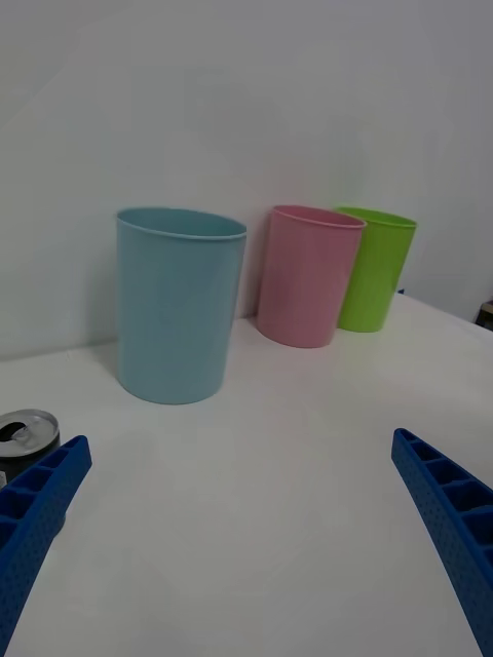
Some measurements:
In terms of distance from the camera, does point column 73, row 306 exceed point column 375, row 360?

No.

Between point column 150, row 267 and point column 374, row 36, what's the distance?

Approx. 0.623 m.

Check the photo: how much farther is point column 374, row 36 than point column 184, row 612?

Approx. 0.417 m.

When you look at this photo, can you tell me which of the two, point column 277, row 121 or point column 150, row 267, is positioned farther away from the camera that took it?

Point column 277, row 121.

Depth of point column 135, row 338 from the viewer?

Approx. 0.486 m.

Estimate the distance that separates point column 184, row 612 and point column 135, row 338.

Approx. 0.291 m.

